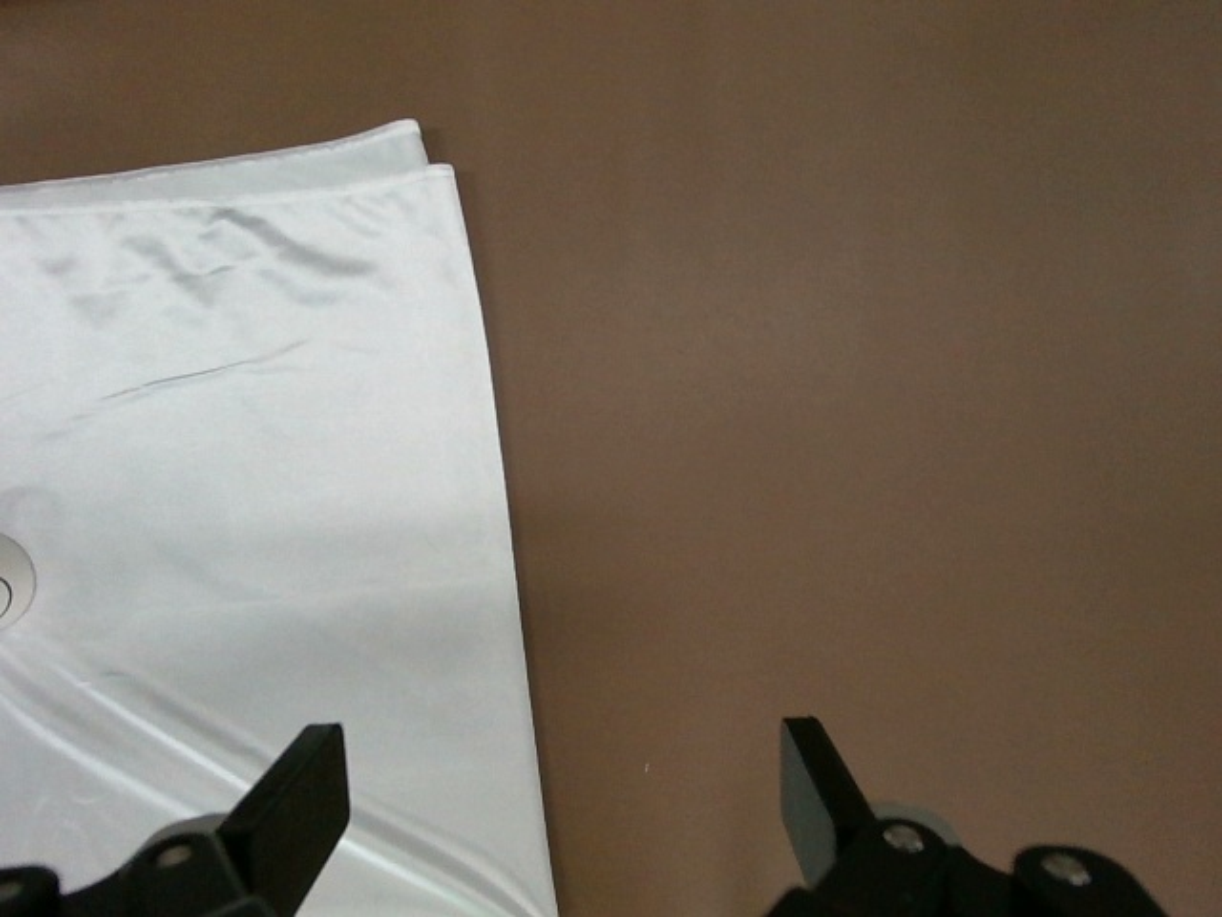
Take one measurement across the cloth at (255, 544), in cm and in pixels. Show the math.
True size ≈ 40.6 cm
Edges: (36, 571), (507, 515)
Apparent size = √((507 - 36)² + (571 - 515)²) = 474 px
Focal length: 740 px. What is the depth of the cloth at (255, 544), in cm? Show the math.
Depth = focal length · true size / apparent size = 740 · 40.6 / 474 = 63.4 cm
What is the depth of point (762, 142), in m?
0.604
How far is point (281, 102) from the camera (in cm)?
59.7
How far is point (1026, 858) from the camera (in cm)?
9.8
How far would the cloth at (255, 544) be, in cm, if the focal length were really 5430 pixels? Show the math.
Depth = focal length · true size / apparent size = 5430 · 40.6 / 474 = 465.1 cm
